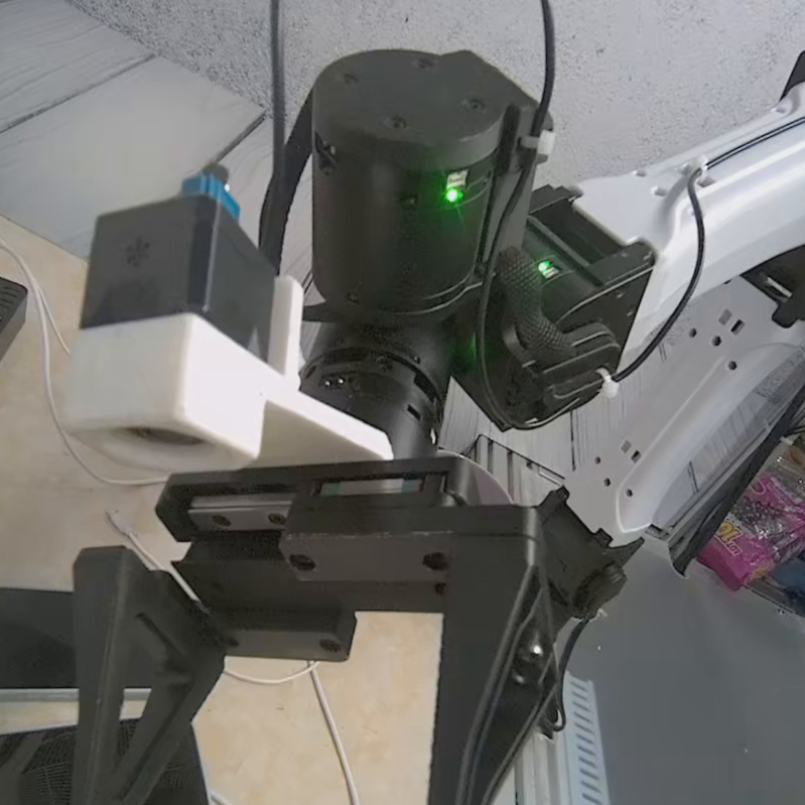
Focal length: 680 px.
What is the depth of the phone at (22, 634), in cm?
41.0
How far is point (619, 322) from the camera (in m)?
0.284
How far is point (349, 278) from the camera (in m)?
0.217
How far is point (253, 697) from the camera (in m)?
0.457
